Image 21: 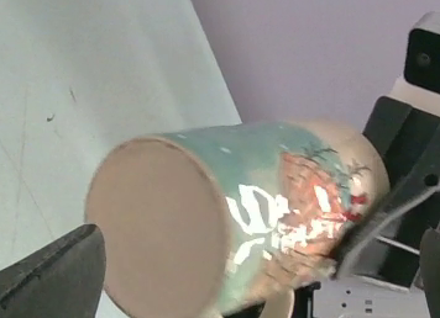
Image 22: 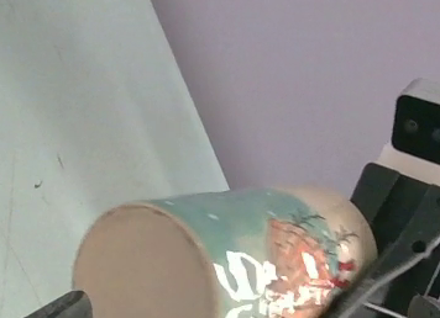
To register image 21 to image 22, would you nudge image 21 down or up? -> down
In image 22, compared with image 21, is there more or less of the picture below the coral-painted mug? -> less
